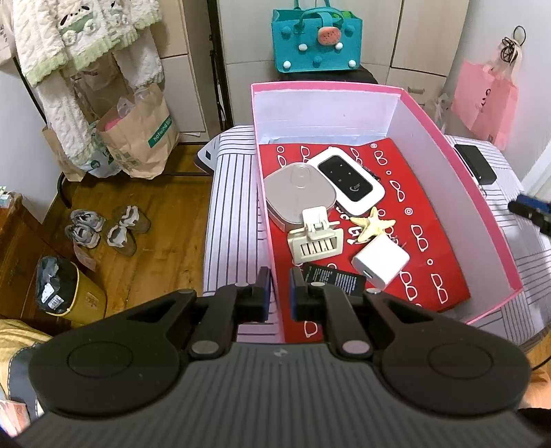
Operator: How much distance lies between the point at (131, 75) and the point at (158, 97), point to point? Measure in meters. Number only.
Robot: 0.165
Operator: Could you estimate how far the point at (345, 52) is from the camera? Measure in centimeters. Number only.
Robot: 72.2
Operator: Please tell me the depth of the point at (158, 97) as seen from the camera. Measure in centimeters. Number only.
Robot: 91.8
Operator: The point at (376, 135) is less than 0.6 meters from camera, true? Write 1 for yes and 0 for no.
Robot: 1
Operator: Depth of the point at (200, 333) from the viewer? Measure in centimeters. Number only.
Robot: 6.3
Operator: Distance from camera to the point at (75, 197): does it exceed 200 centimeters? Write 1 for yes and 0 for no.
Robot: 0
